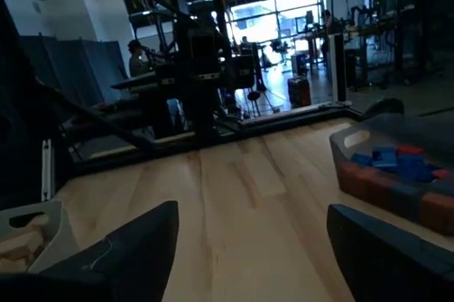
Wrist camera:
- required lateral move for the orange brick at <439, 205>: right
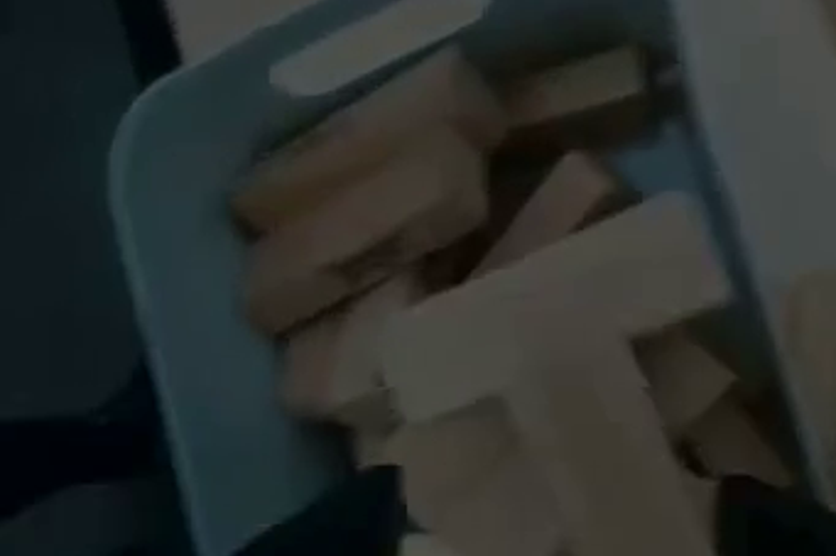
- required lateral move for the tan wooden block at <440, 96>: left
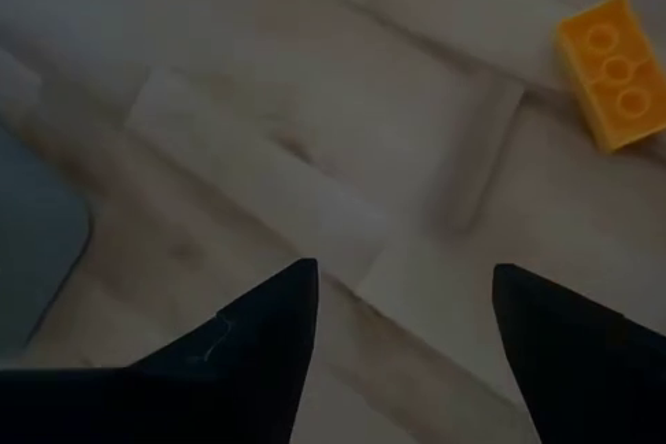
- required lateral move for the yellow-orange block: right
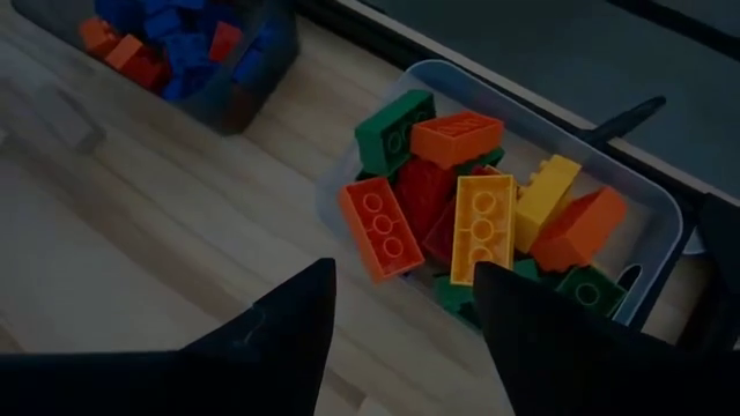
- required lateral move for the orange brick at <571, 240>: right
